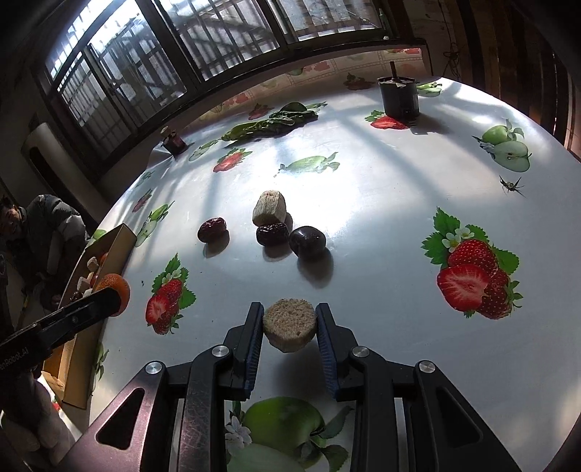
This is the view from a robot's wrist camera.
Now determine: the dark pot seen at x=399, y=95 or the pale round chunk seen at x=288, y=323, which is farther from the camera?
I think the dark pot.
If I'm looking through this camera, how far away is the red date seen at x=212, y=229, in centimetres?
About 21.0 centimetres.
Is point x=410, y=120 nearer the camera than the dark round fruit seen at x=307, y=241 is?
No.
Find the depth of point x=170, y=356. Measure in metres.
The camera is 0.154 metres from point x=170, y=356.
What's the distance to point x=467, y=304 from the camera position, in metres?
About 0.098 metres from the camera.
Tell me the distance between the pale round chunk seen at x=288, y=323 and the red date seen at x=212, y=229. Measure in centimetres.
Around 14.1 centimetres, point to point.
